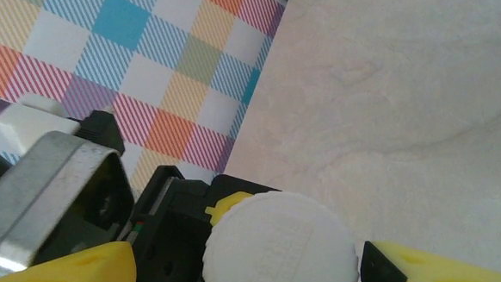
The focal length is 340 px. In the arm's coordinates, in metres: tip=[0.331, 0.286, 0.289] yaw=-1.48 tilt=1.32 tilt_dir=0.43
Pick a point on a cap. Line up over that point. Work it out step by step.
Cap: at (281, 268)
Where the gripper would land: (248, 258)
Error right in the picture ≈ 0.011 m
Error up in the picture ≈ -0.005 m
Picture right, in the arm's axes = (cos(yaw), sin(yaw)) = (cos(-1.48), sin(-1.48)) = (0.091, -0.996)
Picture up, in the arm's axes = (-sin(yaw), cos(yaw)) = (0.996, 0.091)
Move = error right × picture right + error up × picture up = 0.011 × (0.091, -0.996) + (-0.005) × (0.996, 0.091) = (-0.004, -0.011) m
Goal = tip + move = (0.331, 0.286) + (-0.004, -0.011) = (0.327, 0.275) m
Length of the move = √((-0.004)² + (-0.011)²) = 0.012 m
Lined up already (within 0.02 m)? 0.012 < 0.02, so yes
